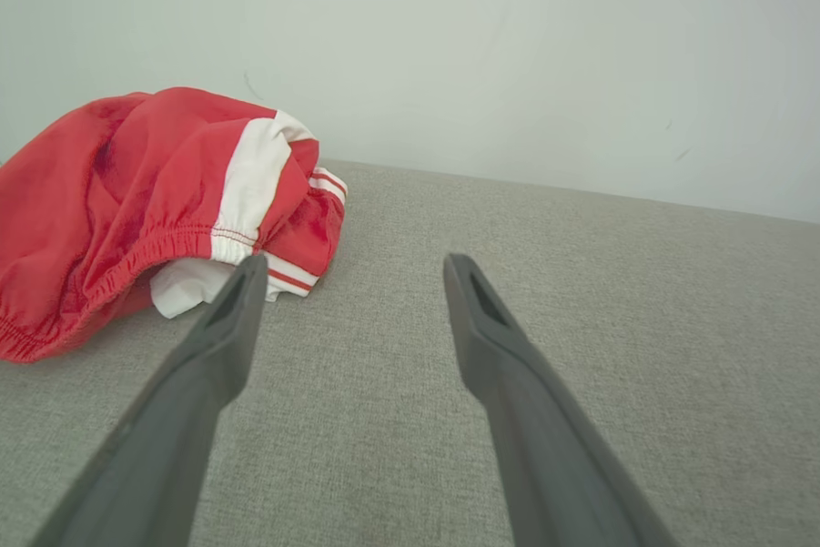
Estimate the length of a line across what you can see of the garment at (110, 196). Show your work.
Physical size ≈ 11.6 cm
Edge pixels: (88, 104), (138, 310)
Apparent size = sqrt((138 - 88)^2 + (310 - 104)^2) = 212 px
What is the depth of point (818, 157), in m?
0.510
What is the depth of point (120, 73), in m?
0.591
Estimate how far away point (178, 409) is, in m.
0.067
